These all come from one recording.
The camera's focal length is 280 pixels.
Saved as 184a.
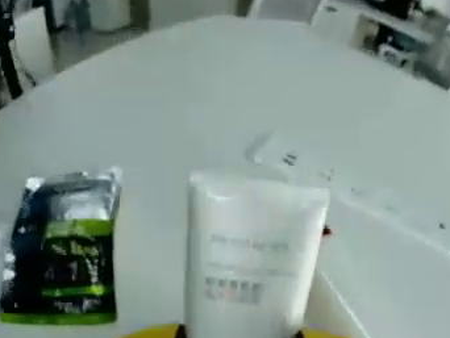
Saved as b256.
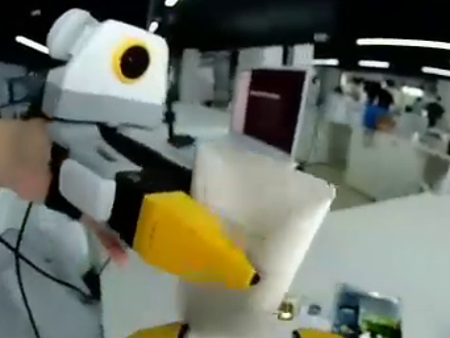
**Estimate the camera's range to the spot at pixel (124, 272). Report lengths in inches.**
In camera coordinates, the spot at pixel (124, 272) has a depth of 18.4 inches.

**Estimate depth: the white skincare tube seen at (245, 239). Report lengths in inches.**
The white skincare tube seen at (245, 239) lies at roughly 3.9 inches from the camera.

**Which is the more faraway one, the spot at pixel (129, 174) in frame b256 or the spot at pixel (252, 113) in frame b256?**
Comparing how far the spot at pixel (129, 174) in frame b256 and the spot at pixel (252, 113) in frame b256 are from the camera, the farther is the spot at pixel (252, 113) in frame b256.

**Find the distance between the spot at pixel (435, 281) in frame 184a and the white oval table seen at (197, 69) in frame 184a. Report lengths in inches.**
The distance separating the spot at pixel (435, 281) in frame 184a and the white oval table seen at (197, 69) in frame 184a is roughly 18.4 inches.

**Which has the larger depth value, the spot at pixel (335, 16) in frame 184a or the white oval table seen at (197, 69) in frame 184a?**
Between the spot at pixel (335, 16) in frame 184a and the white oval table seen at (197, 69) in frame 184a, the object deeper in the scene is the spot at pixel (335, 16) in frame 184a.

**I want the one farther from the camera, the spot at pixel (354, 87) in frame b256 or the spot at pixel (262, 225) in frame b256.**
For the spot at pixel (354, 87) in frame b256 versus the spot at pixel (262, 225) in frame b256, the deeper object is the spot at pixel (354, 87) in frame b256.

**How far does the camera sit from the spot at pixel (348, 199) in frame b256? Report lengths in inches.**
The spot at pixel (348, 199) in frame b256 lies at roughly 105.3 inches from the camera.

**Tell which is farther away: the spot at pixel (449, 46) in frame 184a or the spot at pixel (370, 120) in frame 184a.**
Checking the spot at pixel (449, 46) in frame 184a against the spot at pixel (370, 120) in frame 184a, the farther from the camera turns out to be the spot at pixel (449, 46) in frame 184a.

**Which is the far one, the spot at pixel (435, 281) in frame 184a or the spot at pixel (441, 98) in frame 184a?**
Of the spot at pixel (435, 281) in frame 184a and the spot at pixel (441, 98) in frame 184a, the more distant from the viewpoint is the spot at pixel (441, 98) in frame 184a.

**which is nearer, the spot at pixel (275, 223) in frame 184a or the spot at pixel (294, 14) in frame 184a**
Looking at the spot at pixel (275, 223) in frame 184a and the spot at pixel (294, 14) in frame 184a, the camera sits closer to the spot at pixel (275, 223) in frame 184a.

